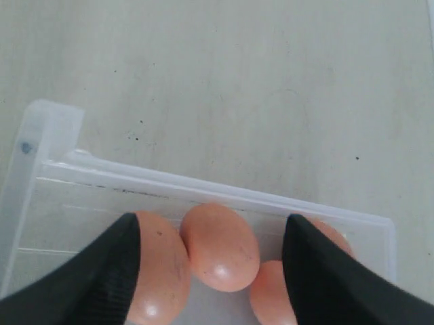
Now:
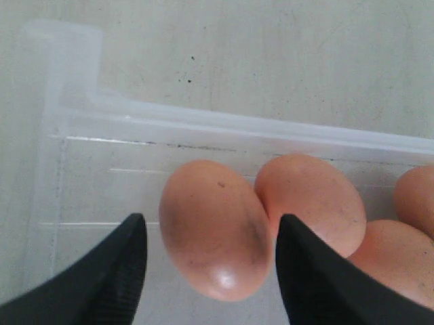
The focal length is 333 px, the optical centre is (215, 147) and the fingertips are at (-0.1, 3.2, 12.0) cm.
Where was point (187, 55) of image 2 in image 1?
[137, 119]
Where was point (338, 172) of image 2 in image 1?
[243, 221]
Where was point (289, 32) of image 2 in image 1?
[217, 109]
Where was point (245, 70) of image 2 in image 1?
[182, 134]
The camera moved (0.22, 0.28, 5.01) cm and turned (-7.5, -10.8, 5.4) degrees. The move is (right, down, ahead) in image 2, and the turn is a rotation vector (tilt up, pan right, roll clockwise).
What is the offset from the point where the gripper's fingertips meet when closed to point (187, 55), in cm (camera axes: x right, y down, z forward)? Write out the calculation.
Match in image 1: (137, 119)
Lens distortion: small
Corrected for the turn = (137, 119) rotated by (7.5, 10.8, -5.4) degrees = (196, 80)
Shift in y = 80 − 55 = 25 px
Pixels from centre = 80 − 147 = -67 px
Depth = (focal length × move down − pixels from centre × move ahead) / shift = (333 × 0.28 − (-67) × 5.01) / 25 = (93.24 − (-335.67)) / 25 = 428.91 / 25 = 17.2 cm
Right of the camera = (x − centre x) × depth / focal length = (187 − 215) × 17.2 / 333 = -1.4 cm
Down from the camera = (y − centre y) × depth / focal length = (55 − 147) × 17.2 / 333 = -4.8 cm
Offset = (right, down, depth) − fingertips = (-1.4, -4.8, 17.2) − (-0.1, 3.2, 12.0) = (-1.3, -8.0, 5.2) cm
Between the fingers? no
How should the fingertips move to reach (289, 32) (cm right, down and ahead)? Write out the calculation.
Match in image 1: (217, 109)
Lens distortion: small
Corrected for the turn = (217, 109) rotated by (7.5, 10.8, -5.4) degrees = (276, 60)
Shift in y = 60 − 32 = 28 px
Pixels from centre = 60 − 147 = -87 px
Depth = (focal length × move down − pixels from centre × move ahead) / shift = (333 × 0.28 − (-87) × 5.01) / 28 = (93.24 − (-435.87)) / 28 = 529.11 / 28 = 18.9 cm
Right of the camera = (x − centre x) × depth / focal length = (289 − 215) × 18.9 / 333 = 4.2 cm
Down from the camera = (y − centre y) × depth / focal length = (32 − 147) × 18.9 / 333 = -6.5 cm
Offset = (right, down, depth) − fingertips = (4.2, -6.5, 18.9) − (-0.1, 3.2, 12.0) = (4.3, -9.7, 6.9) cm
Between the fingers? no
